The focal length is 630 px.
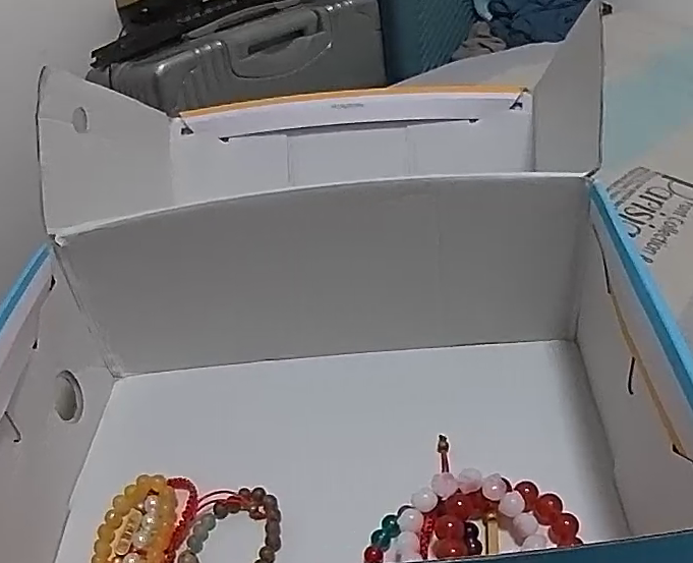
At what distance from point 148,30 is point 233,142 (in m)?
0.421

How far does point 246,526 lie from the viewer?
314 mm

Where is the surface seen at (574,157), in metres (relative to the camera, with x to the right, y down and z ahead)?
(0.147, -0.088, 0.396)

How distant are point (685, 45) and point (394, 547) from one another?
109.6cm

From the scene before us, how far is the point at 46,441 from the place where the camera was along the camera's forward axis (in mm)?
344

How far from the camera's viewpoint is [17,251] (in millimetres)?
958

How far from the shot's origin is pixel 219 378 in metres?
0.419

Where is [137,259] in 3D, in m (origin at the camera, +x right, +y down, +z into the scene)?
(-0.133, -0.019, 0.386)

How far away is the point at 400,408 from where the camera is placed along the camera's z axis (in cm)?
36.7

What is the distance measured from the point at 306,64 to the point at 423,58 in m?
0.261

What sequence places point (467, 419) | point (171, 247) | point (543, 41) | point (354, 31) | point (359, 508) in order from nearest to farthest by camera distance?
1. point (359, 508)
2. point (467, 419)
3. point (171, 247)
4. point (354, 31)
5. point (543, 41)

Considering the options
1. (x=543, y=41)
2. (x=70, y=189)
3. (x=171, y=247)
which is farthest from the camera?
(x=543, y=41)

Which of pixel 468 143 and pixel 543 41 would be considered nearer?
pixel 468 143

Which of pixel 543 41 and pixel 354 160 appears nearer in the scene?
pixel 354 160

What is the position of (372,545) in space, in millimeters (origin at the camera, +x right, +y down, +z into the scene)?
(10, 128, 288)

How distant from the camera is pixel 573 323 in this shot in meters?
0.387

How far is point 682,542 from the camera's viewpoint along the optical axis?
152mm

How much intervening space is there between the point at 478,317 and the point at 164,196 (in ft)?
1.127

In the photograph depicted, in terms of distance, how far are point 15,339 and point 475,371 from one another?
0.282 metres

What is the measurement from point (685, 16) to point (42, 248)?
1.259m

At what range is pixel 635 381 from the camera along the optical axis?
26.0 cm

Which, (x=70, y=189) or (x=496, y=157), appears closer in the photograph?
(x=70, y=189)

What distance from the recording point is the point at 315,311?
401 millimetres
